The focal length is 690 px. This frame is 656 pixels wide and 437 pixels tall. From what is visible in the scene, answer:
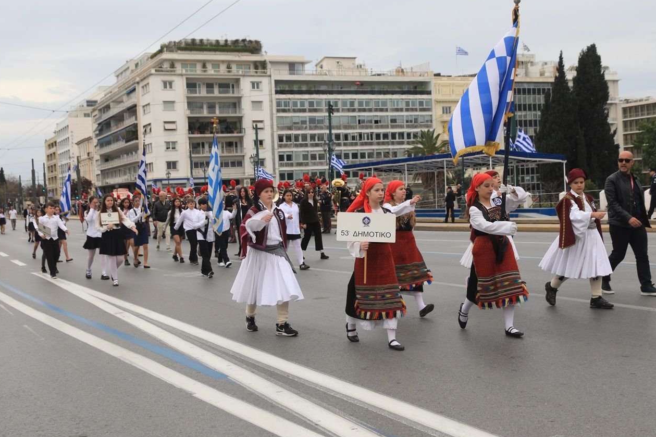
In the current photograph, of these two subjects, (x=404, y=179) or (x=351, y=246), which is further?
(x=404, y=179)

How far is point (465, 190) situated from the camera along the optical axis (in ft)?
109

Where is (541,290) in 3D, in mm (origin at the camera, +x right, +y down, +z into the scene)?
(3084, 1036, 10008)

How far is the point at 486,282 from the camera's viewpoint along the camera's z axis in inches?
282

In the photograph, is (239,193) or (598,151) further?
(598,151)

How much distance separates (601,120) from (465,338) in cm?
5892

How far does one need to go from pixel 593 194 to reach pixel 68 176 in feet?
93.6

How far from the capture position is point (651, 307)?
27.3 feet

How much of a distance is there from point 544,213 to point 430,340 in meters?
25.7

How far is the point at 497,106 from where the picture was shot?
8943 millimetres

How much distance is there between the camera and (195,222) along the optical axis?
54.4ft

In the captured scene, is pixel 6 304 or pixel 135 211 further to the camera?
pixel 135 211

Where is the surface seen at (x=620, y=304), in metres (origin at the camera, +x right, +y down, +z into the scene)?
(3.61, 1.06, 8.59)

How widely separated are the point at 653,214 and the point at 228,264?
19.8m

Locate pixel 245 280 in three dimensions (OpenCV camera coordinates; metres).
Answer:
(-0.95, 0.71, 7.87)

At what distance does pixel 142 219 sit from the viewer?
1746 centimetres

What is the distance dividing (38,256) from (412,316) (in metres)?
17.5

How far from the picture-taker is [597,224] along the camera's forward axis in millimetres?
8605

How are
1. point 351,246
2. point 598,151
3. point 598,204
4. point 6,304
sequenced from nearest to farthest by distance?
point 351,246 < point 6,304 < point 598,204 < point 598,151

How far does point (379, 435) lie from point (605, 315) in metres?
4.46

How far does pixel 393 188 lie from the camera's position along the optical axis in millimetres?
8091

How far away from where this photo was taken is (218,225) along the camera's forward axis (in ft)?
47.7

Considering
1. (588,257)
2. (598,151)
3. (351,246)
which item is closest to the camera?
(351,246)
